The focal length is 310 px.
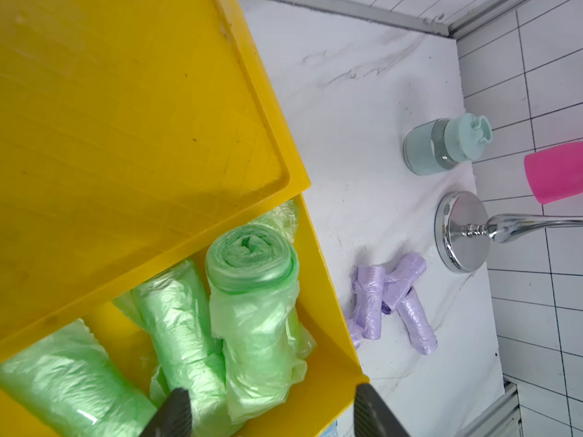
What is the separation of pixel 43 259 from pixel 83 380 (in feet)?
0.212

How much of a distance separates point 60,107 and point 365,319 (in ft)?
1.361

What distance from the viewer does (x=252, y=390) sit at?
158mm

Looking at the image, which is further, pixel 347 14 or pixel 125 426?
pixel 347 14

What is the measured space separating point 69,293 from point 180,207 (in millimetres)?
51

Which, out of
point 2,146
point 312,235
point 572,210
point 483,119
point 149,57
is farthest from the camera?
point 572,210

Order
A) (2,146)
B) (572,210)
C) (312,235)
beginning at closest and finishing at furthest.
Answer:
(2,146)
(312,235)
(572,210)

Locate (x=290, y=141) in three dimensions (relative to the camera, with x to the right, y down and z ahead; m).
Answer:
(-0.001, -0.038, 0.163)

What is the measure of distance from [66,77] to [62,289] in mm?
74

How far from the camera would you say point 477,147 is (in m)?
0.487

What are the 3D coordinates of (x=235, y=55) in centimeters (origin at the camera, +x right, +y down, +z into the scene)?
(-2.7, -7.4, 14.9)

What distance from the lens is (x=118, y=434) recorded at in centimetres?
14.1

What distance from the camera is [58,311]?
103mm

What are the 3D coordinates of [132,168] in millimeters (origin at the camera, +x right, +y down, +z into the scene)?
(-65, -19, 121)

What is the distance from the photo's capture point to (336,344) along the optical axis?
208mm

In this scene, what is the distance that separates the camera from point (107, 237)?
0.376 ft

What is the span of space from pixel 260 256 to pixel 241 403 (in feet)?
0.268

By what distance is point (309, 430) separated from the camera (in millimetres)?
174

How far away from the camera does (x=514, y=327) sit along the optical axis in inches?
26.64

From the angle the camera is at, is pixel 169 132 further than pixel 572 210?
No

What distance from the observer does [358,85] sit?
19.81 inches

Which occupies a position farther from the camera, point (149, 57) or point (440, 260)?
point (440, 260)

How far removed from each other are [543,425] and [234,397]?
79.1 centimetres
